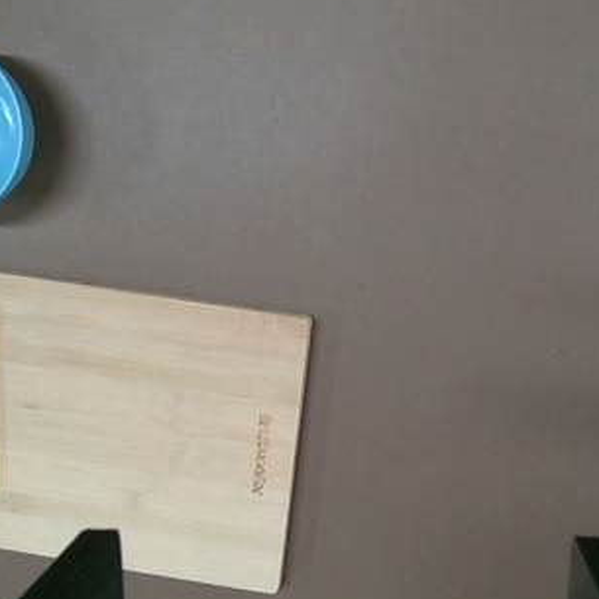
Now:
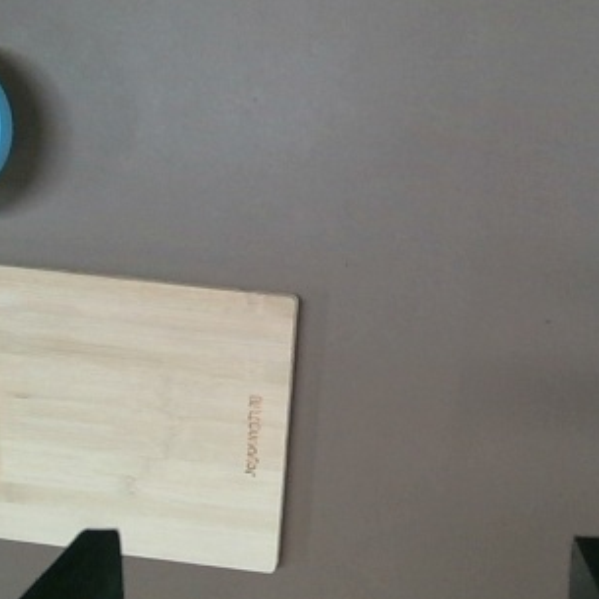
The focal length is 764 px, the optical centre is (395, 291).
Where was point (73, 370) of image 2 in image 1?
[84, 382]
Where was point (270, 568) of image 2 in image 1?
[272, 589]
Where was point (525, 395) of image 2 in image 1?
[535, 424]
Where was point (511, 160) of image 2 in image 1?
[530, 189]
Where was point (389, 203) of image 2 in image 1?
[407, 227]
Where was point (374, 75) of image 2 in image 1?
[396, 100]
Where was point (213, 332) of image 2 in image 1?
[225, 350]
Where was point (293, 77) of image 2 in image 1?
[316, 99]
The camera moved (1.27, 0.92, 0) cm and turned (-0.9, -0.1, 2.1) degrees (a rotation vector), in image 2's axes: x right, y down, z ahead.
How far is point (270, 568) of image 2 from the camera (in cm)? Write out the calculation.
Same point in image 1: (272, 589)
Lens distortion: small
Corrected for the turn = (272, 589) rotated by (0.9, 0.1, -2.1) degrees = (285, 579)
Disparity in x = 285 - 270 = 15 px
Pixels from centre = 285 - 395 = -110 px
Depth = (focal length * move right - pixels from centre * move ahead) / disparity = (764 * 1.27 - (-110) * 0) / 15 = (970.28 - 0) / 15 = 970.28 / 15 = 64.7 cm
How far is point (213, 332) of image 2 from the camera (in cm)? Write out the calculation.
Same point in image 1: (225, 350)
Lens distortion: small
Corrected for the turn = (225, 350) rotated by (0.9, 0.1, -2.1) degrees = (229, 344)
Disparity in x = 229 - 213 = 16 px
Pixels from centre = 229 - 395 = -166 px
Depth = (focal length * move right - pixels from centre * move ahead) / disparity = (764 * 1.27 - (-166) * 0) / 16 = (970.28 - 0) / 16 = 970.28 / 16 = 60.6 cm
